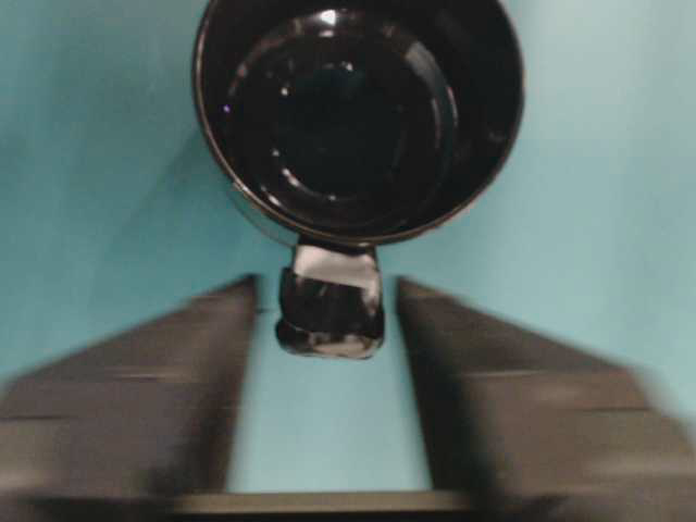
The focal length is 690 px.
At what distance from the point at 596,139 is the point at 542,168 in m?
0.020

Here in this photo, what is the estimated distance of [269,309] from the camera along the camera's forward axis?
197mm

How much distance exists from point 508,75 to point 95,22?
0.398ft

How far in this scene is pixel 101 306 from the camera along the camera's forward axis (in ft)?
0.629

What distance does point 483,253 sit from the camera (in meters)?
0.206

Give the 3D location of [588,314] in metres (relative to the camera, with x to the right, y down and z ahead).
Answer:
(0.076, 0.018, 0.208)

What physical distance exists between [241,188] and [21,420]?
3.42 inches

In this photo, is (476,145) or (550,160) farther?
(550,160)

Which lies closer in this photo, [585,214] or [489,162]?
[489,162]

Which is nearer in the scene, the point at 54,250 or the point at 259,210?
the point at 259,210

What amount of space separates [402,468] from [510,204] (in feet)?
0.275

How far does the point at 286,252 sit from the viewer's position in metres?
0.199

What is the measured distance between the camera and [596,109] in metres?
0.215

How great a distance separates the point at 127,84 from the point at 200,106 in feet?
0.177

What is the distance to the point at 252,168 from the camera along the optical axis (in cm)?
18.4

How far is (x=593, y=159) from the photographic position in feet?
0.701

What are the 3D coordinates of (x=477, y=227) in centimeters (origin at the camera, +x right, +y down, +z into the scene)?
(4.3, -0.9, 20.7)

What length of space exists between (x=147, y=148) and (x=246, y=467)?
94 mm

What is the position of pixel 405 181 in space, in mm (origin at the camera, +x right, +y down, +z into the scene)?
(19, -21, 190)

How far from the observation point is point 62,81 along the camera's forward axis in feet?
0.647

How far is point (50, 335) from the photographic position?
189 millimetres
